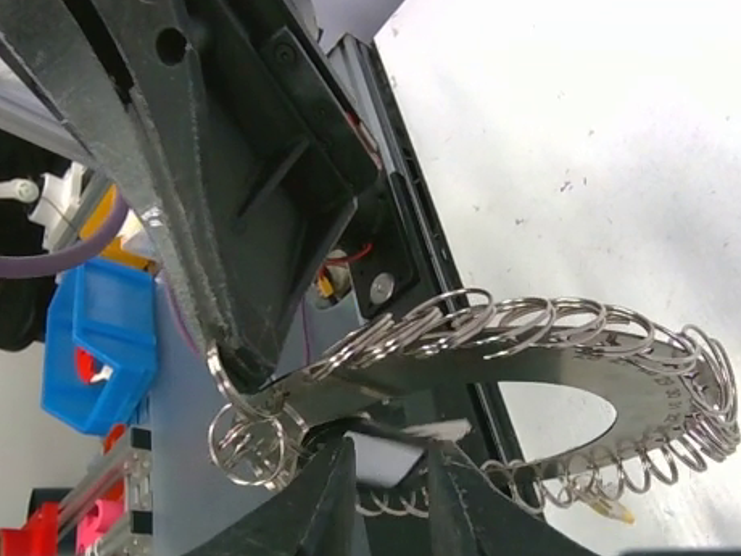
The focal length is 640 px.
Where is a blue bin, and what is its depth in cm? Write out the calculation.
Position in the image: (103, 303)
Endpoints: (96, 434), (107, 262)
Size in pixels = √((107 - 96)² + (434 - 262)²) = 172 px
Actual size ≈ 25.5 cm
Depth = focal length · actual size / size in pixels = 640 · 25.5 / 172 = 94.9 cm
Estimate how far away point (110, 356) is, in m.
0.83
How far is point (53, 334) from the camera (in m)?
0.98
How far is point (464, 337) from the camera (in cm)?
14.2
